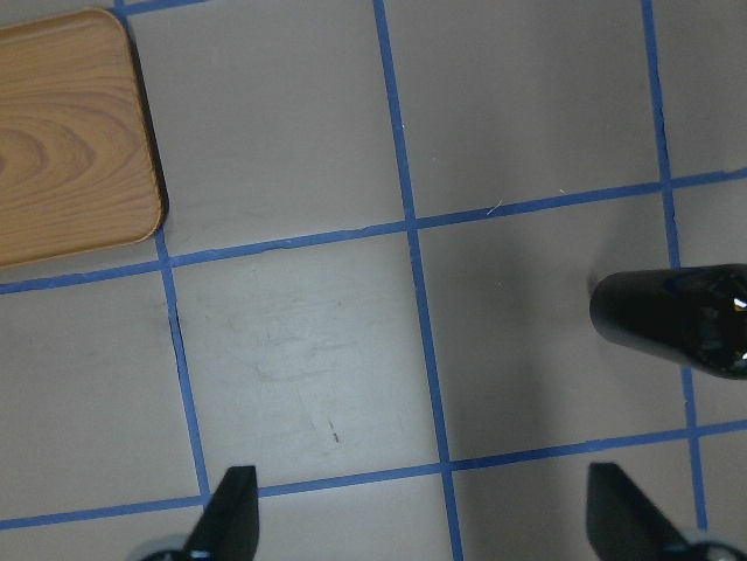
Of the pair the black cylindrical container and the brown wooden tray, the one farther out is the brown wooden tray.
